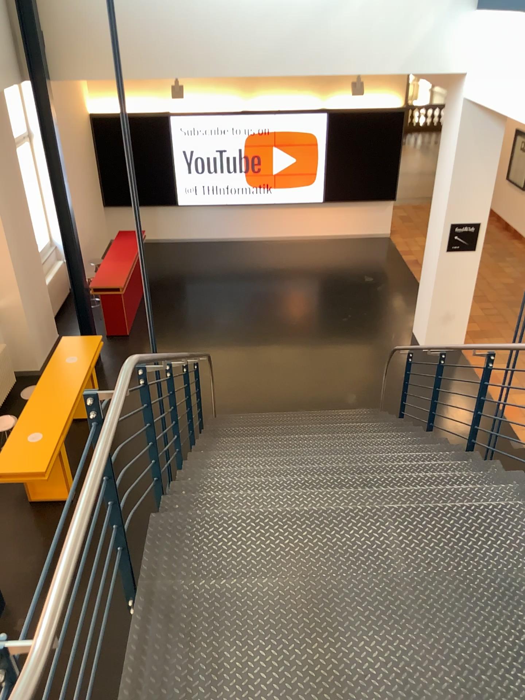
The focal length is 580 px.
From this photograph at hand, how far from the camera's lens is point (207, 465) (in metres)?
3.76

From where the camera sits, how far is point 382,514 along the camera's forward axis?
286 cm

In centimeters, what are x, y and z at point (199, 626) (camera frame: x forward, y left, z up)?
(229, 24, -112)

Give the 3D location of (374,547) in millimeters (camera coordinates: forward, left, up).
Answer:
(2629, -514, -928)

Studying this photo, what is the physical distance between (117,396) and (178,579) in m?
1.03

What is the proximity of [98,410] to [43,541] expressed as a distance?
422mm

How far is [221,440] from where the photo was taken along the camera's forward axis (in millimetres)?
4555

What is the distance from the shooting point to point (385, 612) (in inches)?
92.1

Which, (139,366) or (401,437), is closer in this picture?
(139,366)

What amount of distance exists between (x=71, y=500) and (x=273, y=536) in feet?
4.28

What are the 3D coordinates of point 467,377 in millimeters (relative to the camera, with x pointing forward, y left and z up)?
(4840, -1724, -292)

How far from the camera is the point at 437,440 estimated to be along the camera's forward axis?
4801 millimetres

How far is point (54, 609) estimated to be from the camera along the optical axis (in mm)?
1311

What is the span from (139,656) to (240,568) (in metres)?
0.54

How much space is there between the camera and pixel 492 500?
289cm

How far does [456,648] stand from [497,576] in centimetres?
41

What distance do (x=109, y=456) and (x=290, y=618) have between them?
976 millimetres

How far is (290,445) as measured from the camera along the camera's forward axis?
4.40 metres

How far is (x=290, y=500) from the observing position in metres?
3.01
